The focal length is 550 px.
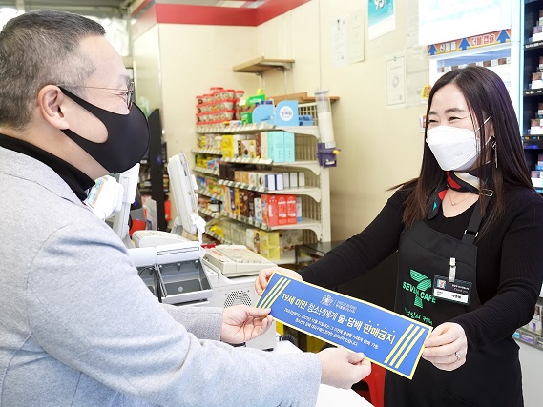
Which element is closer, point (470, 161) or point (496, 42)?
point (470, 161)

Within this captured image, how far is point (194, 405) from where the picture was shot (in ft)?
3.48

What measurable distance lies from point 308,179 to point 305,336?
203 cm

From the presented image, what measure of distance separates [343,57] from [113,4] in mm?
5941

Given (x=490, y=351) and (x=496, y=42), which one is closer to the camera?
(x=490, y=351)

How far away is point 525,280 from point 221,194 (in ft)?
17.5

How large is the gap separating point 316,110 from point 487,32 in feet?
7.52

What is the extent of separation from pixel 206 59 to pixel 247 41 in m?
0.68

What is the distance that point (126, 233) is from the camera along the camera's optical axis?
3.09 meters

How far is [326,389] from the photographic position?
2062 millimetres

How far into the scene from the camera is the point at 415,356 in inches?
55.3

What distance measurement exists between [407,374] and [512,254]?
0.54 meters

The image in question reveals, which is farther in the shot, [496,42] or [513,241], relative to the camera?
[496,42]

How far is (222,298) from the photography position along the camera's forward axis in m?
2.64

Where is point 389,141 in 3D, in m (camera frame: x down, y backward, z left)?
(-0.56, -4.93, -1.07)

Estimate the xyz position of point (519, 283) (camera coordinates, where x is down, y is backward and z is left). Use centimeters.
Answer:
(24, -160, -73)

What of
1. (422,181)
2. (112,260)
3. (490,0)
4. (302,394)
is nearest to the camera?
(112,260)

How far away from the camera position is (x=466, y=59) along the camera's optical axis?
3.77 m

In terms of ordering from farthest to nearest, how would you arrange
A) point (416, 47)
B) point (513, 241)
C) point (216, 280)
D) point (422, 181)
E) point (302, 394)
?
point (416, 47), point (216, 280), point (422, 181), point (513, 241), point (302, 394)

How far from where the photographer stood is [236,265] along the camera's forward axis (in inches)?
108

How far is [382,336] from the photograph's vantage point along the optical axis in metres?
1.46

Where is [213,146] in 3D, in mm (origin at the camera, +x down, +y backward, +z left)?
(-741, -7077, 752)

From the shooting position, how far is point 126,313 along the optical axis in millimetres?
994
